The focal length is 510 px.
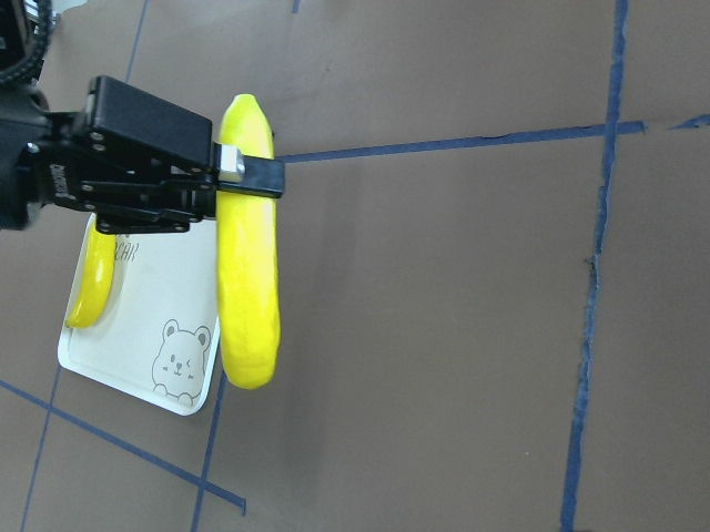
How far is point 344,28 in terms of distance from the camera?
62.0cm

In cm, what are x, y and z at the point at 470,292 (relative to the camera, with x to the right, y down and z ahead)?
(10.3, 2.5, 45.9)

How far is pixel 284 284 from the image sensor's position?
0.59 meters

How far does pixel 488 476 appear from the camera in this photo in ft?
1.37

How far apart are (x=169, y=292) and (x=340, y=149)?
1.060ft

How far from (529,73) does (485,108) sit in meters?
0.05

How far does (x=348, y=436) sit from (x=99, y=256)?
1.675ft

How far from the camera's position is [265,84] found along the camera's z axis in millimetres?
686

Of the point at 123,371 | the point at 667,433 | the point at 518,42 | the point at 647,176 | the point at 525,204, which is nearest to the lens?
the point at 667,433

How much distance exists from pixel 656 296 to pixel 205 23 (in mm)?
742

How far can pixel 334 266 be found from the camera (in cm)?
55.6

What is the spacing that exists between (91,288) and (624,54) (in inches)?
29.27

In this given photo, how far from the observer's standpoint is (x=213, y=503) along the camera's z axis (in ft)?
1.93

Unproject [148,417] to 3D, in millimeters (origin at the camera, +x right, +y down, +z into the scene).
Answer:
(-279, 205, 687)

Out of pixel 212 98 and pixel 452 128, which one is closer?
pixel 452 128

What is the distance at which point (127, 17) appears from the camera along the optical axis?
96.8 cm

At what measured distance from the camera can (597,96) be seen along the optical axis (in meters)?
0.43

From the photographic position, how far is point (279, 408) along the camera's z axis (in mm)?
561

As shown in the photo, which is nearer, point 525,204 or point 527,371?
point 527,371

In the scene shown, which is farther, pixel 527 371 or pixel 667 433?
pixel 527 371

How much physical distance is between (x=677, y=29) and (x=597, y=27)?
6.2 cm

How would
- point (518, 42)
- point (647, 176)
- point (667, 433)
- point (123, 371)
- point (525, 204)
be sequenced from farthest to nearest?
point (123, 371)
point (518, 42)
point (525, 204)
point (647, 176)
point (667, 433)

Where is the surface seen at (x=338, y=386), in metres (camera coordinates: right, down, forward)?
(-0.018, 0.124, 0.522)
